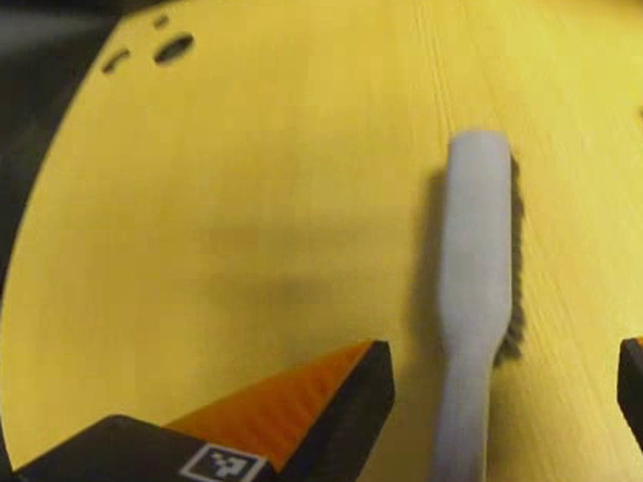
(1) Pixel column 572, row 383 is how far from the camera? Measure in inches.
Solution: 8.2 in
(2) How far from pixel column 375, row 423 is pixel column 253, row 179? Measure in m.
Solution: 0.240 m
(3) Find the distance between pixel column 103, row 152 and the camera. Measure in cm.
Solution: 42.1 cm
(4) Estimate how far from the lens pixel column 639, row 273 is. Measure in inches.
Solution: 8.6 in
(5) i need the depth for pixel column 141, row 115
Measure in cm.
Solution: 42.7 cm
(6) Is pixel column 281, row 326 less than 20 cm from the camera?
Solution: no
